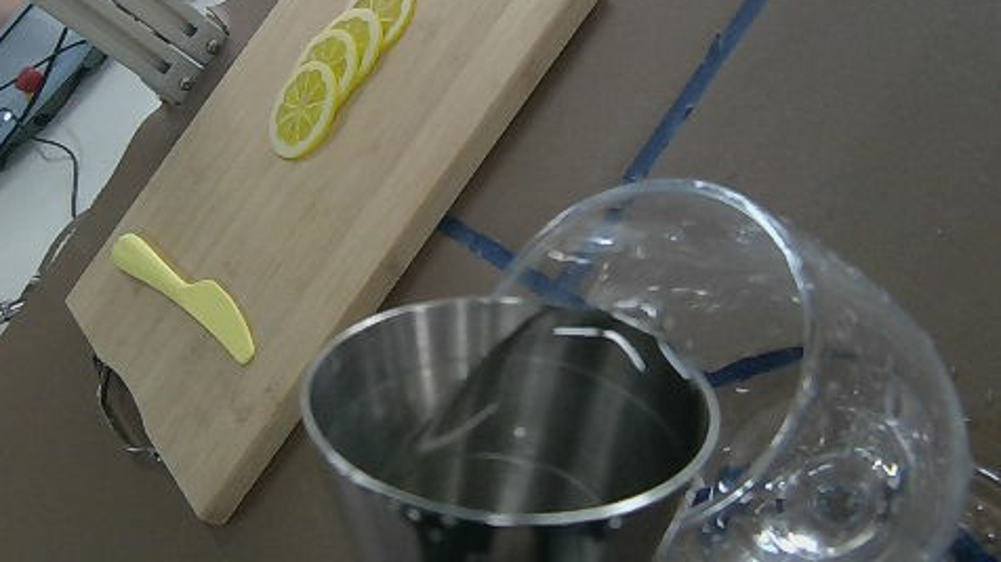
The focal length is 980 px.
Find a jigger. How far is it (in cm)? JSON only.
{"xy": [512, 445], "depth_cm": 17.9}
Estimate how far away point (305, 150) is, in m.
0.557
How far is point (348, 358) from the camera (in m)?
0.177
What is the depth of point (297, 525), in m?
0.459
